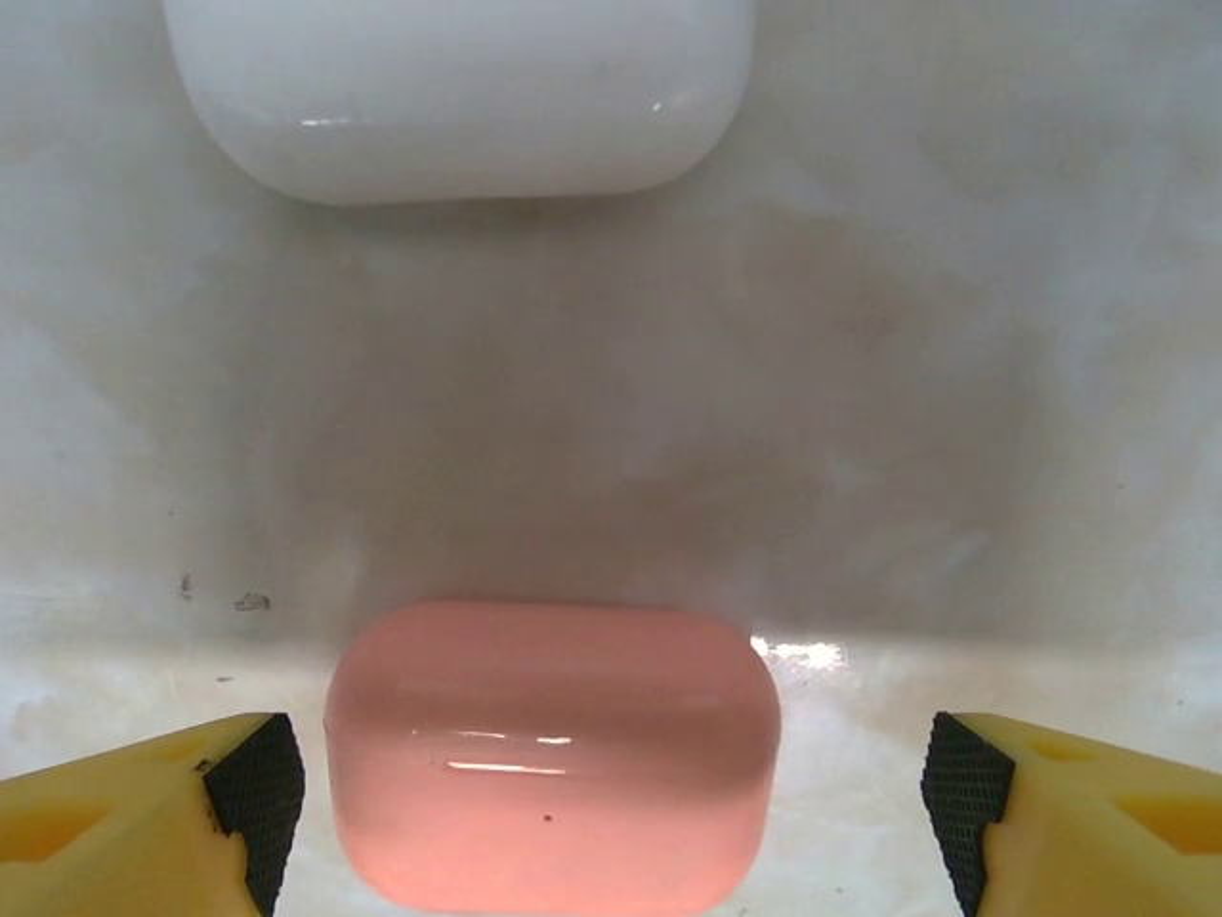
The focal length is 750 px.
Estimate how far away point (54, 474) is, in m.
0.10
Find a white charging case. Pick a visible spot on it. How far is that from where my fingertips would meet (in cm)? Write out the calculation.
Where the fingertips would meet: pixel (616, 750), depth ~ 9.3 cm
White charging case: pixel (459, 96), depth ~ 7.2 cm
Forward = object depth - fingertip depth = 7.2 - 9.3 = -2.1 cm
Right of the fingertips ~ -1.5 cm
Down from the fingertips ~ -7.1 cm
Straight-line distance = sqrt(forward**2 + right**2 + down**2) = sqrt((-2.1)**2 + (-1.5)**2 + (-7.1)**2) = 7.6 cm
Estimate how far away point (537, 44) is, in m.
0.07
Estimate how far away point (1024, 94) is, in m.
0.09
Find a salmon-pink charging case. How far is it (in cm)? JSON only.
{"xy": [554, 755], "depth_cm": 8.6}
